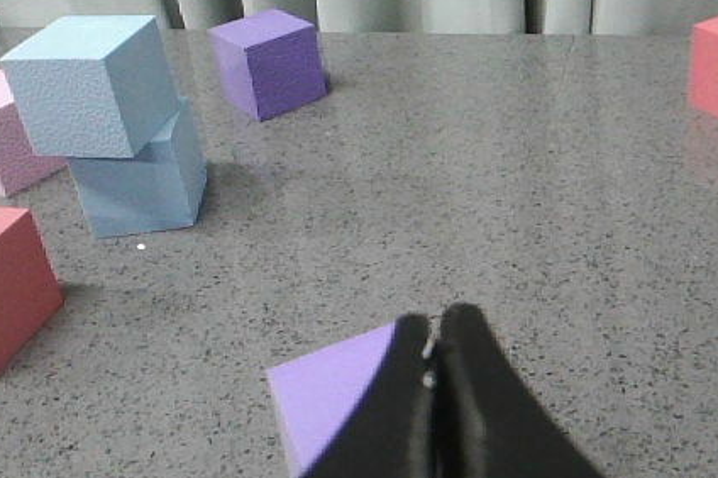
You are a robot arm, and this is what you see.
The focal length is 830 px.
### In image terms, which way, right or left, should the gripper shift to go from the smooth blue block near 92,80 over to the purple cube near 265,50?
Right.

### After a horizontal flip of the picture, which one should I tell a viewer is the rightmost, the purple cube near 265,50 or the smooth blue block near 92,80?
The smooth blue block.

